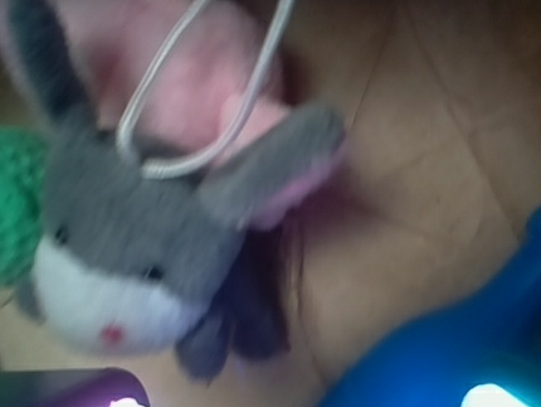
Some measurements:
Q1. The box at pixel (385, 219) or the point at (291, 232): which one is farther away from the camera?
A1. Not in frame.

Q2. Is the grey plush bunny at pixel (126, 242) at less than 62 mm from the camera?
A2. No.

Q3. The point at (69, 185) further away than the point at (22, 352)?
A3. No.

